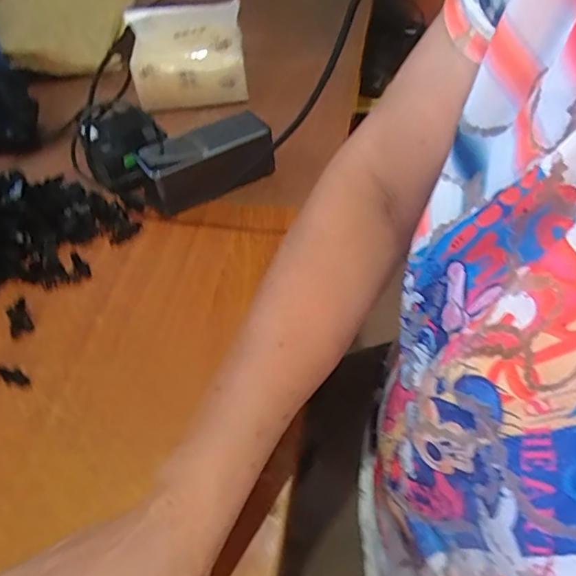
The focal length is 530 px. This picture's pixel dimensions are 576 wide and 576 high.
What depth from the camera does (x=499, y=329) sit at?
0.220m

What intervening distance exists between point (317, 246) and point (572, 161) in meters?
0.152

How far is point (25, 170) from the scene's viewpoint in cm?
56.9

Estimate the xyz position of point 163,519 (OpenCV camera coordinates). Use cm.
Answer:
(-6.5, 12.0, 27.1)

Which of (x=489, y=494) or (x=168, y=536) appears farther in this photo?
(x=168, y=536)

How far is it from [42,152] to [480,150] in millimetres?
525

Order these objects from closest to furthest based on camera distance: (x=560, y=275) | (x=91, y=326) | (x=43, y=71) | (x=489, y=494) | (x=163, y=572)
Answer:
1. (x=560, y=275)
2. (x=489, y=494)
3. (x=163, y=572)
4. (x=91, y=326)
5. (x=43, y=71)

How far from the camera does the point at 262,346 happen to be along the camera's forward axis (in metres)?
0.307

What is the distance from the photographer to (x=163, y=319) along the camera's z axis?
43.4 centimetres

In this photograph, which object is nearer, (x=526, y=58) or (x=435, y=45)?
(x=526, y=58)

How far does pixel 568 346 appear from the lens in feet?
0.672

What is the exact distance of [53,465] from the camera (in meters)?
0.356

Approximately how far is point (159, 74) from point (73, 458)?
1.489 feet

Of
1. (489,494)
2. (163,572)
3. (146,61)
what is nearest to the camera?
(489,494)

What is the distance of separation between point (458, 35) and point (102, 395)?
1.070 ft

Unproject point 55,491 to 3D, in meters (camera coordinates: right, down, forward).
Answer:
(-0.154, 0.135, 0.345)

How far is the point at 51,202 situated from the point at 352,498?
0.394m

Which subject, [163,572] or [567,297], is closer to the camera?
[567,297]

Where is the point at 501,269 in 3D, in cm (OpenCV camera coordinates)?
(9.5, -0.8, 23.7)

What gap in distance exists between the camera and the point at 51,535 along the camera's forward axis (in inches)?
12.90

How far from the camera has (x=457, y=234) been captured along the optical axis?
0.815 feet

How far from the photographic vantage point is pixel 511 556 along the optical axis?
20.8 cm

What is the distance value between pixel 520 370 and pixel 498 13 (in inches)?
6.12
